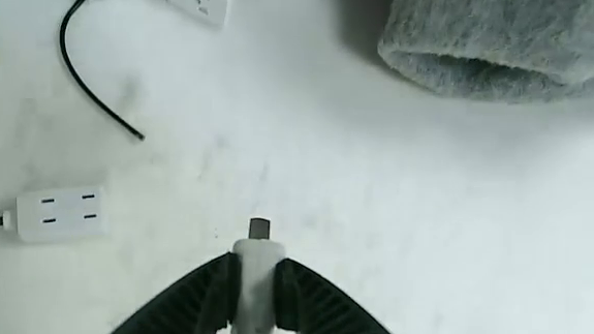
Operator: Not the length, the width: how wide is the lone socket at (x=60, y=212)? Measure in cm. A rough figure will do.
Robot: 3
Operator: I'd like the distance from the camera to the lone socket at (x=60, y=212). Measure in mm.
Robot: 273
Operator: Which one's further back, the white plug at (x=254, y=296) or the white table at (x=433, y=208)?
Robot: white table
